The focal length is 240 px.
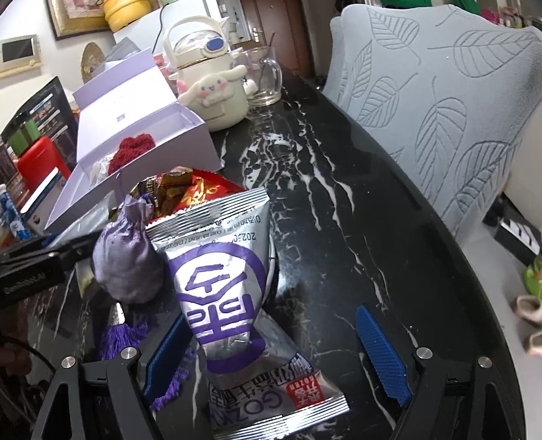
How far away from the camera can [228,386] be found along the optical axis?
72 mm

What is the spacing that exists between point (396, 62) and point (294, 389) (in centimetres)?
44.4

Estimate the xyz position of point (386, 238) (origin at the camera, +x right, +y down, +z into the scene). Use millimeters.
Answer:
(79, 11, 148)

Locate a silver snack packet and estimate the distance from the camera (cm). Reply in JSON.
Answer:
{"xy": [224, 283], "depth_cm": 8.7}

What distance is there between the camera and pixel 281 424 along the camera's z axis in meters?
0.079

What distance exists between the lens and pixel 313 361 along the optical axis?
0.340 feet

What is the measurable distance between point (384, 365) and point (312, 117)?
0.318 metres

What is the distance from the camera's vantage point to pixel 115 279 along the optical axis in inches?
5.21

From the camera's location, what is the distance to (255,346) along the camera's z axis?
7.5 cm

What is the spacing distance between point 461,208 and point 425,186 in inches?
2.52

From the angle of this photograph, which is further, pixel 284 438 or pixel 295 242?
pixel 295 242

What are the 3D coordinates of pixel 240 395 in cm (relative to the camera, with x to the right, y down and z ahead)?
(-1.3, 6.9, 7.4)

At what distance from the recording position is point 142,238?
0.141 meters

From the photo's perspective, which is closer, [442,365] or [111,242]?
[442,365]

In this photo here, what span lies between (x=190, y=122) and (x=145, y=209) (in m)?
0.221

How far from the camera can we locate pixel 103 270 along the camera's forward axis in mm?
131

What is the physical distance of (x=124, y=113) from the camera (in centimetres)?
36.2
